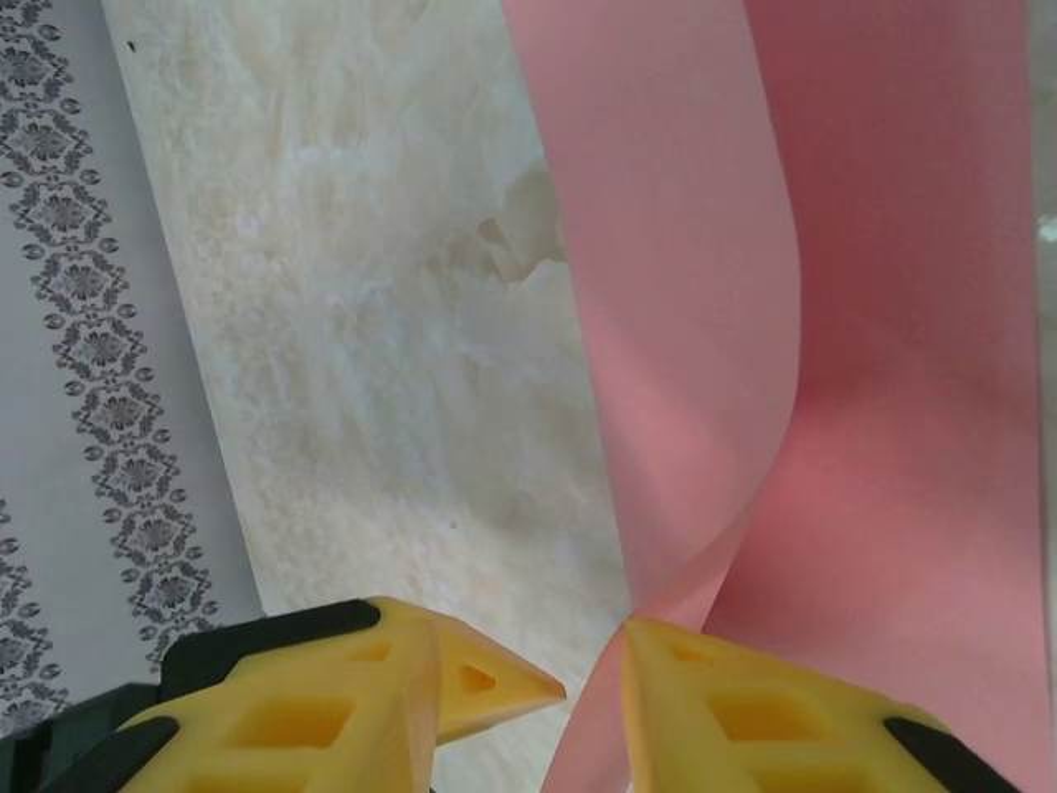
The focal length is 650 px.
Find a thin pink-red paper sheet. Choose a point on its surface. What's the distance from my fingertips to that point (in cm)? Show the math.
Where the fingertips would meet: at (533, 648), depth ≈ 9.3 cm
Thin pink-red paper sheet: at (795, 180), depth ≈ 11.5 cm
Forward = object depth − fingertip depth = 11.5 − 9.3 = 2.2 cm
Right of the fingertips ≈ 4.7 cm
Down from the fingertips ≈ -7.5 cm
Total distance = √(forward² + right² + down²) = √(2.2² + 4.7² + (-7.5)²) = 9.1 cm
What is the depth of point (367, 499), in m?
0.322
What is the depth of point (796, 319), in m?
0.122
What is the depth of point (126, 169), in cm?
55.9
